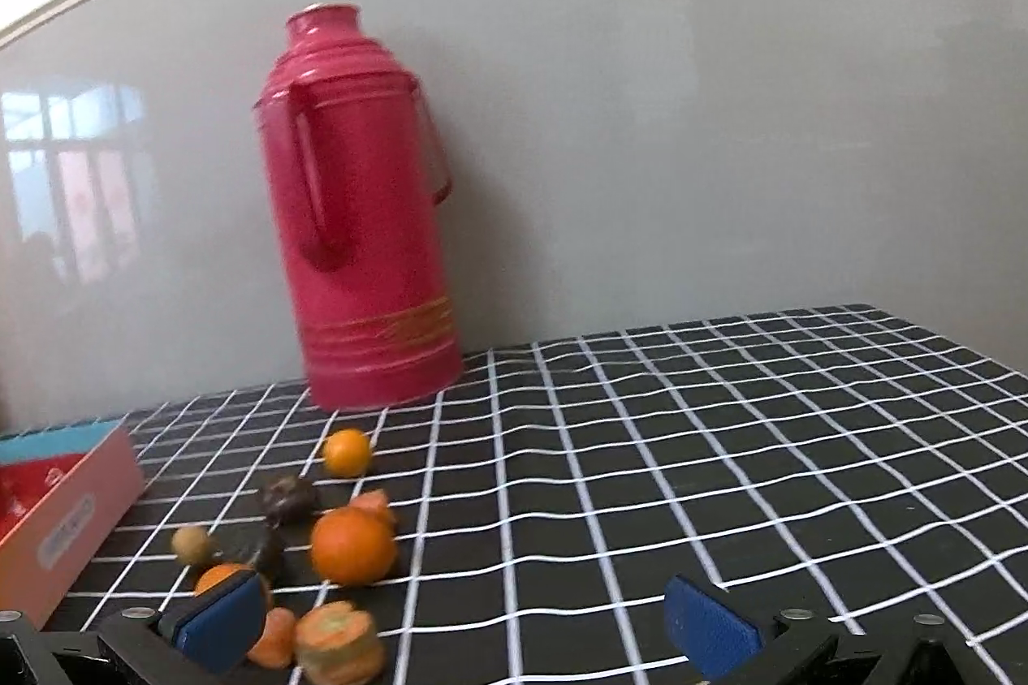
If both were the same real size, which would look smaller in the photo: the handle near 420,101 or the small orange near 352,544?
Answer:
The handle
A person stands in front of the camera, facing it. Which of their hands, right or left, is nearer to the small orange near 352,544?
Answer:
Right
